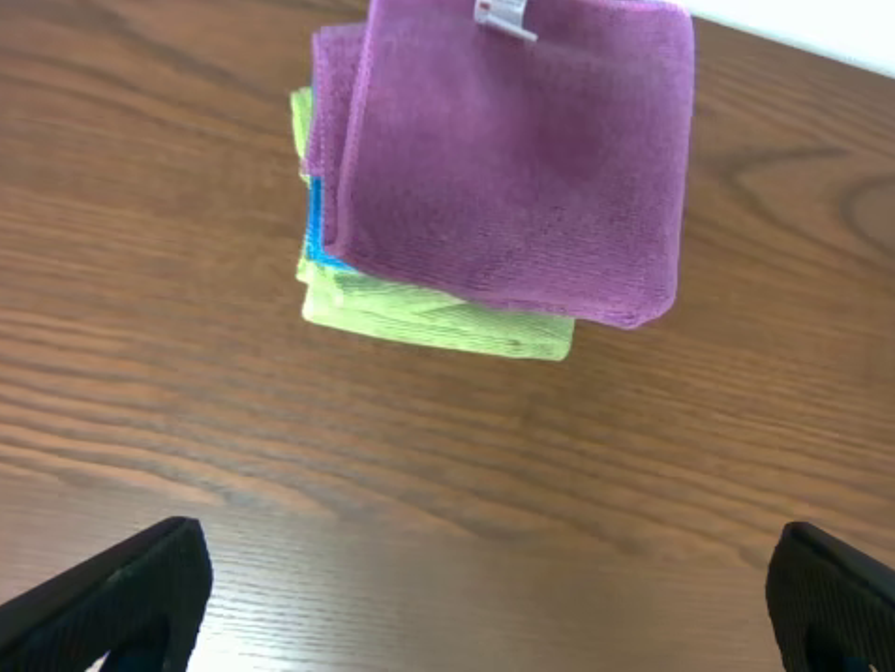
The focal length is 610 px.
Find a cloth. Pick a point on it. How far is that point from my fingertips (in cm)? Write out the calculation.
Where the fingertips would meet: at (477, 551), depth ≈ 9.5 cm
Cloth: at (505, 186), depth ≈ 23.4 cm
Ahead = object depth - fingertip depth = 23.4 - 9.5 = 13.9 cm
Right of the fingertips ≈ 0.9 cm
Down from the fingertips ≈ -9.1 cm
Straight-line distance = √(ahead² + right² + down²) = √(13.9² + 0.9² + (-9.1)²) = 16.6 cm
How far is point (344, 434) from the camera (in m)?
0.33
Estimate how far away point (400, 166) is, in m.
0.23
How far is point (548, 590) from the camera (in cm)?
34.5
